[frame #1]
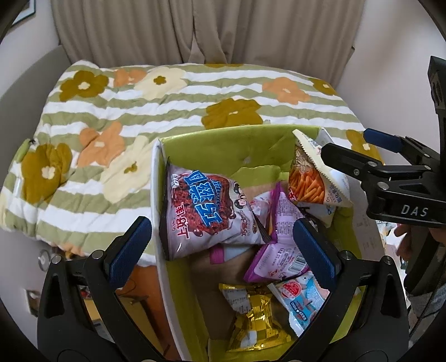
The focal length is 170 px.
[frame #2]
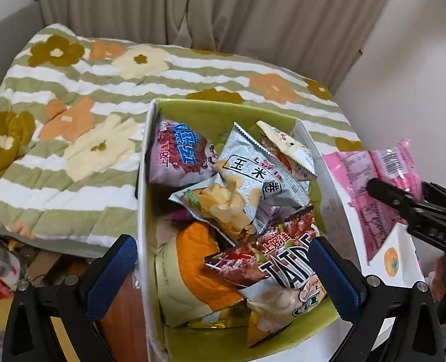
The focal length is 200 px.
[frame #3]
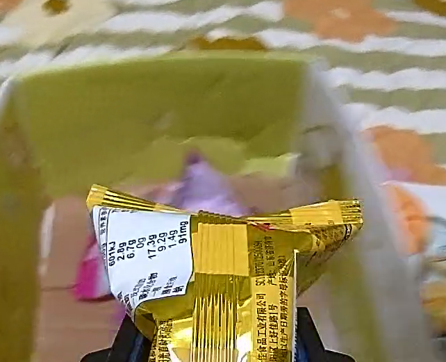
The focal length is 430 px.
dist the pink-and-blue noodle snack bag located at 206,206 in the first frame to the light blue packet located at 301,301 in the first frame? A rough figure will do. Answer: 0.15 m.
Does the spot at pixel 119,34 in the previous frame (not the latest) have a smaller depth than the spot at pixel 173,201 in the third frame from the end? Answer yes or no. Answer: No.
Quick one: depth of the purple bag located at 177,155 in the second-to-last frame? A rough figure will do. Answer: 0.21 m.
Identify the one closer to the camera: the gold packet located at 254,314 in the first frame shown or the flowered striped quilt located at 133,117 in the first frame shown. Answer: The gold packet.
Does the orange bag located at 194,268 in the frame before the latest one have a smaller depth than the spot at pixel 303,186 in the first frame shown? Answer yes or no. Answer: Yes.
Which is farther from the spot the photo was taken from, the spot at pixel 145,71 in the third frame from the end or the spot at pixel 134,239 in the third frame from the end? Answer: The spot at pixel 145,71 in the third frame from the end.
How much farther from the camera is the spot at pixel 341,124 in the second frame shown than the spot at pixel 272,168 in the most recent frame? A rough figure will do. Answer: 0.55 m.
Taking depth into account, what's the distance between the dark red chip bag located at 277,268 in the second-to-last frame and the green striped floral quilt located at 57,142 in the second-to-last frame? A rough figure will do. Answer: 0.67 m.
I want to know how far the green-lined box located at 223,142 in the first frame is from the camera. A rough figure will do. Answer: 0.21 m.
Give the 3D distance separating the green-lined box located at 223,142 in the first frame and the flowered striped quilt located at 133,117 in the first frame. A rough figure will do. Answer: 0.57 m.
